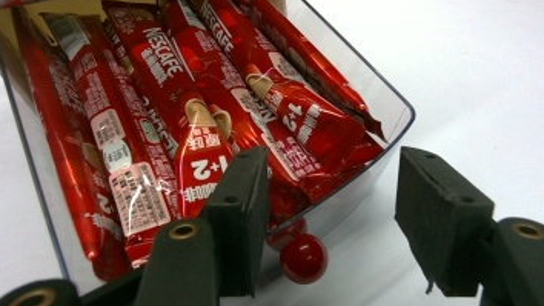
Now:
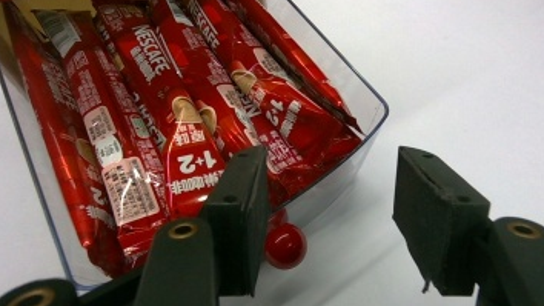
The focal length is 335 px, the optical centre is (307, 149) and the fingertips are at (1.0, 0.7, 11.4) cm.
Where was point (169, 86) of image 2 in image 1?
[182, 88]
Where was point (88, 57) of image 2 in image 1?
[97, 60]
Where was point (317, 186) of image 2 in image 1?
[336, 196]
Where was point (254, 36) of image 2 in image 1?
[269, 40]
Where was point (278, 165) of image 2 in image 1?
[296, 172]
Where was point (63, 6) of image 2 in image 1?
[72, 10]
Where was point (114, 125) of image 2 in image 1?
[123, 129]
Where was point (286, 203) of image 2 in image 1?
[305, 212]
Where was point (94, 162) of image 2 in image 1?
[101, 167]
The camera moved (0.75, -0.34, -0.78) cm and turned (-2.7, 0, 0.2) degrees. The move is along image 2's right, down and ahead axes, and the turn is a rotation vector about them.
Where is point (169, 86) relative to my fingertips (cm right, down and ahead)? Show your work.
In image 1: (182, 88)
Lens distortion: small
Corrected for the turn = (182, 88) rotated by (2.7, 0, -0.2) degrees = (181, 72)
Parallax in y = 72 - 86 = -14 px
Pixels from centre = 72 - 149 = -77 px
Depth = (focal length · move down - pixels from centre · move ahead) / parallax = (335 · (-0.34) - (-77) · (-0.78)) / (-14) = (-113.9 - 60.06) / (-14) = -173.96 / (-14) = 12.4 cm
Right of the camera = (x - centre x) · depth / focal length = (169 - 307) · 12.4 / 335 = -5.1 cm
Down from the camera = (y - centre y) · depth / focal length = (86 - 149) · 12.4 / 335 = -2.3 cm
Offset = (right, down, depth) - fingertips = (-5.1, -2.3, 12.4) - (1.0, 0.7, 11.4) = (-6.1, -3.0, 1.0) cm
Between the fingers? no
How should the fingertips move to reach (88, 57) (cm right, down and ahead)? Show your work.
In image 1: (97, 60)
Lens distortion: small
Corrected for the turn = (97, 60) rotated by (2.7, 0, -0.2) degrees = (94, 44)
Parallax in y = 44 - 57 = -13 px
Pixels from centre = 44 - 149 = -105 px
Depth = (focal length · move down - pixels from centre · move ahead) / parallax = (335 · (-0.34) - (-105) · (-0.78)) / (-13) = (-113.9 - 81.9) / (-13) = -195.8 / (-13) = 15.1 cm
Right of the camera = (x - centre x) · depth / focal length = (88 - 307) · 15.1 / 335 = -9.9 cm
Down from the camera = (y - centre y) · depth / focal length = (57 - 149) · 15.1 / 335 = -4.1 cm
Offset = (right, down, depth) - fingertips = (-9.9, -4.1, 15.1) - (1.0, 0.7, 11.4) = (-10.9, -4.8, 3.7) cm
Between the fingers? no
